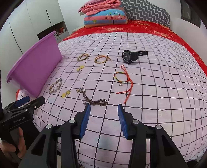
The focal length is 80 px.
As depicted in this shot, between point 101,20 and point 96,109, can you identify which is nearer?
point 96,109

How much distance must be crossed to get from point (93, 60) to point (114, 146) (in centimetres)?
33.6

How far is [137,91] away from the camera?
0.217 metres

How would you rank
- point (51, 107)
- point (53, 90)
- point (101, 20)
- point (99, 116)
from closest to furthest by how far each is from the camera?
point (99, 116), point (51, 107), point (53, 90), point (101, 20)

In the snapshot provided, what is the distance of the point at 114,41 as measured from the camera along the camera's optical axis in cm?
45.4

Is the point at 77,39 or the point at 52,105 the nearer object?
the point at 52,105

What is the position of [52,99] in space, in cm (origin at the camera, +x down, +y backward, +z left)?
(4.3, -25.2, 19.5)

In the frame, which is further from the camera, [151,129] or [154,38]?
[154,38]

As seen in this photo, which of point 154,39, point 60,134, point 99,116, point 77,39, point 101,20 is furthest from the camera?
point 101,20

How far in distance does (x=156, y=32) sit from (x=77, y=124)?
106.7 cm

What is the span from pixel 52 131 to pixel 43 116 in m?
0.243

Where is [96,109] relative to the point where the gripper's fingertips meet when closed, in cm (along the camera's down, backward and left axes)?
(2.1, -7.7, 2.2)

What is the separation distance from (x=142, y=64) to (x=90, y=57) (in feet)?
0.796

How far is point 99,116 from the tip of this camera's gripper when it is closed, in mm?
75

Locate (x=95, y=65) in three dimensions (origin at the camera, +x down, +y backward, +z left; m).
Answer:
(-0.095, -0.321, 0.033)

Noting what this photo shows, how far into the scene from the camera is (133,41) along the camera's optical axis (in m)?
0.424

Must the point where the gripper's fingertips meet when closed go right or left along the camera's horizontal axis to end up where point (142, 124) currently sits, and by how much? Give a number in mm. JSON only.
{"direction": "right", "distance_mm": 39}

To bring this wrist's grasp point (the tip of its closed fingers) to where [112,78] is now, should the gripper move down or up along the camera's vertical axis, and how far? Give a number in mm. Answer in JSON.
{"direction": "up", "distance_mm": 69}

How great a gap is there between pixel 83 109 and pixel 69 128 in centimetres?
15.1

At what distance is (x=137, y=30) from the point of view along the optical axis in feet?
1.982

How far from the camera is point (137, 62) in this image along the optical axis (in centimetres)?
29.2

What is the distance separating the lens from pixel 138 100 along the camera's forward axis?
202 millimetres

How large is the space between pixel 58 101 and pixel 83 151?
185 millimetres

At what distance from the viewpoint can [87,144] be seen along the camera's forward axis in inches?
6.19

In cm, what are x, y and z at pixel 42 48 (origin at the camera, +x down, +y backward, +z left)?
(-18.5, -25.2, 28.5)

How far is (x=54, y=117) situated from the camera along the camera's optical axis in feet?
0.689

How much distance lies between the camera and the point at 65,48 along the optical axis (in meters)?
0.534
